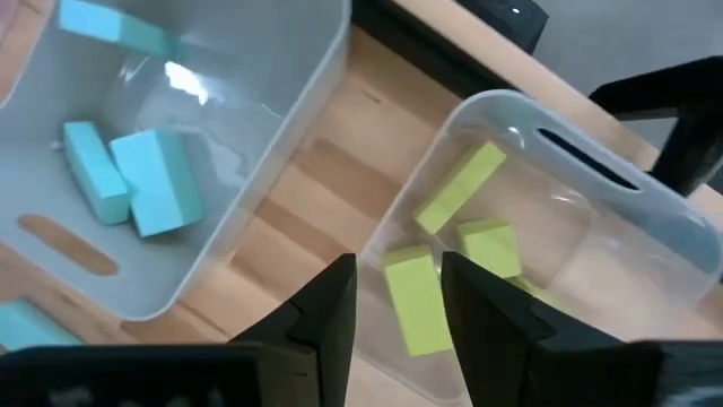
**Hooking the blue block @ <149, 154> and towing it leftward across the picture would take it which way, toward the centre or away from the centre?**
away from the centre

**Suppose a caption reads 'the yellow-green block @ <482, 158> appears on the right side of the blue block @ <149, 154>'. Is the caption correct?**
yes

**If something struck the yellow-green block @ <482, 158> on its left as seen in the photo, would the yellow-green block @ <482, 158> move toward the edge or the middle of the frame?**
the edge

